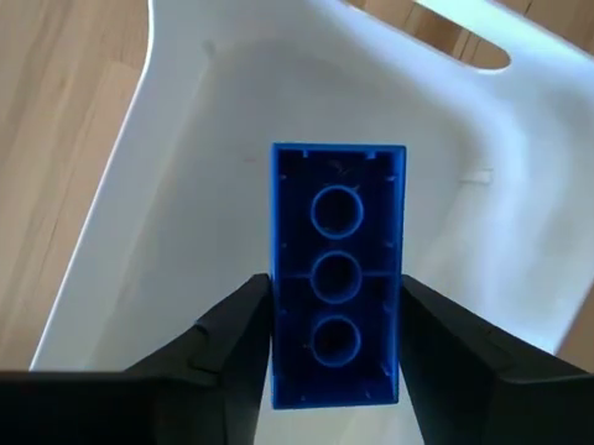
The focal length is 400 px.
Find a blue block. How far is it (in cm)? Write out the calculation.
Pixel: (338, 183)
Edges: (335, 405), (339, 144)
Apparent size = sqrt((339 - 335)**2 + (405 - 144)**2) = 261 px
Physical size ~ 6.3 cm
Distance = focal length * physical size / apparent size = 400 * 6.3 / 261 = 9.7 cm
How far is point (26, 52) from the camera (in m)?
0.160
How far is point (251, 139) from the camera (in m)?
0.171
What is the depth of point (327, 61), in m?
0.169
